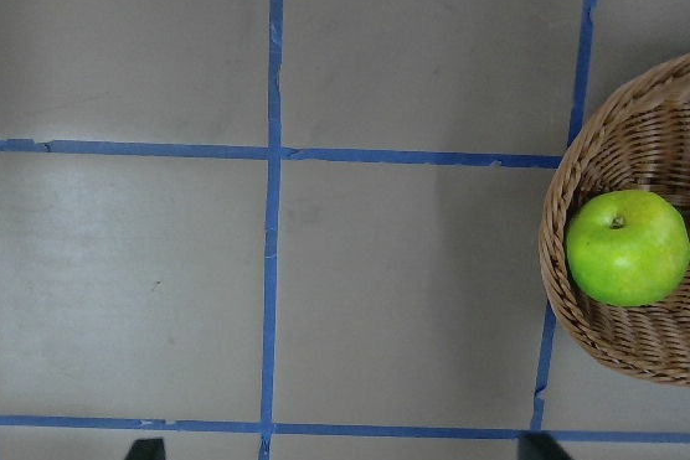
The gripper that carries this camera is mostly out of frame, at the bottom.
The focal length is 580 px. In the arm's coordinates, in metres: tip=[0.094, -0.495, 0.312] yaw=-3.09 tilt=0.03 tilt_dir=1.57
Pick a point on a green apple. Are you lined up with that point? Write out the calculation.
Green apple: pixel (627, 247)
Spot straight below the gripper: (311, 255)
Gap right in the image ≈ 0.216 m
Gap up in the image ≈ 0.014 m
Image right, in the arm's axes = (cos(yaw), sin(yaw)) = (cos(-3.09), sin(-3.09)) = (-0.999, -0.052)
Image up, in the arm's axes = (-sin(yaw), cos(yaw)) = (0.052, -0.999)
Move = gap right × image right + gap up × image up = 0.216 × (-0.999, -0.052) + 0.014 × (0.052, -0.999) = (-0.215, -0.025) m
Goal = tip + move = (0.094, -0.495) + (-0.215, -0.025) = (-0.121, -0.520) m
Distance to move = √((-0.215)² + (-0.025)²) = 0.216 m
Lined up (within 0.02 m)? 0.216 ≥ 0.02, so no
